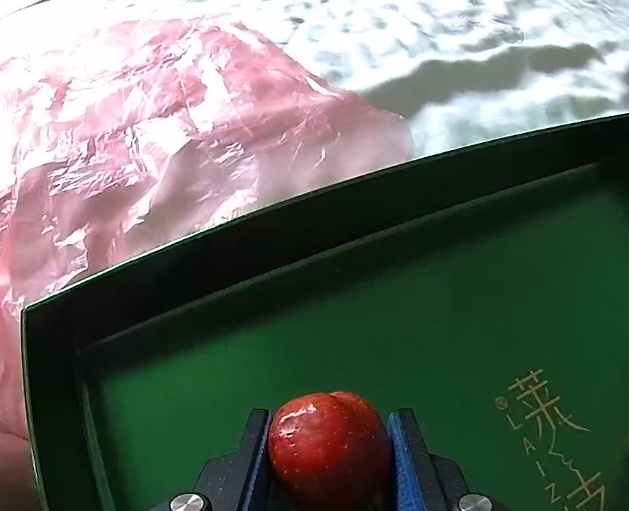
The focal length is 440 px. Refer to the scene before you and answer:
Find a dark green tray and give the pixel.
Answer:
(325, 202)

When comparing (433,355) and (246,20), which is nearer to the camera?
(433,355)

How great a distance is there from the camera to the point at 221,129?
18.9 centimetres

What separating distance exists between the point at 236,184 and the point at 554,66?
0.758 ft

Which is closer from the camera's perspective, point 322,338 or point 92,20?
point 322,338

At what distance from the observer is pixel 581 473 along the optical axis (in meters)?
0.109

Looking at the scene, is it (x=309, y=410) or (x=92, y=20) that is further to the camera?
(x=92, y=20)

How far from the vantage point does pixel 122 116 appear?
204 mm

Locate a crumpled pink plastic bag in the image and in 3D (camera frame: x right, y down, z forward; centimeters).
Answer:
[42, 173], at (-12.7, -4.2, 17.3)

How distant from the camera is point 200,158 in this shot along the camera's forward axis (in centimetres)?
17.6

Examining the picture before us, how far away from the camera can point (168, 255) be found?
134mm

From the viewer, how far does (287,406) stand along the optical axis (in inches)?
4.10

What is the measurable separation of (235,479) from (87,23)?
1.402ft

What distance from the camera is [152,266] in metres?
0.134

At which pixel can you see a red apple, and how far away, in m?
(329, 456), 0.092 m

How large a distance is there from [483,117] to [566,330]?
0.394 feet

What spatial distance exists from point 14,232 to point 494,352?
199 millimetres

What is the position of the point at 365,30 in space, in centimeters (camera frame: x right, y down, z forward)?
(3.3, -15.6, 27.1)

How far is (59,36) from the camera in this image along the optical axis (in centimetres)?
32.5

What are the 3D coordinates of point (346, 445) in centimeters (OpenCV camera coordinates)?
(0.7, 4.4, 9.3)
